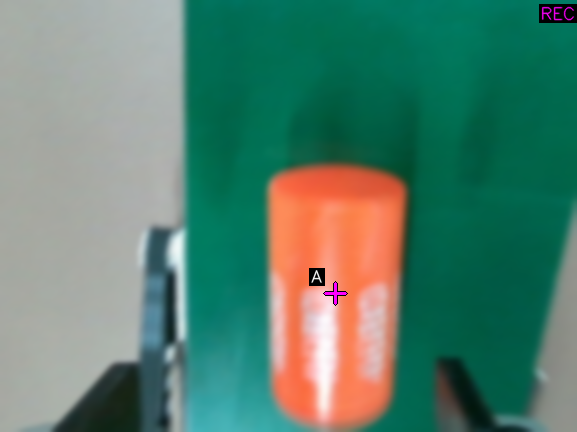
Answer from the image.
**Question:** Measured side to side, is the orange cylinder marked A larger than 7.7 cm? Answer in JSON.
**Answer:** {"answer": false}

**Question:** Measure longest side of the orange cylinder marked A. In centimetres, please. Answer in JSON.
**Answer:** {"answer_cm": 9.3}

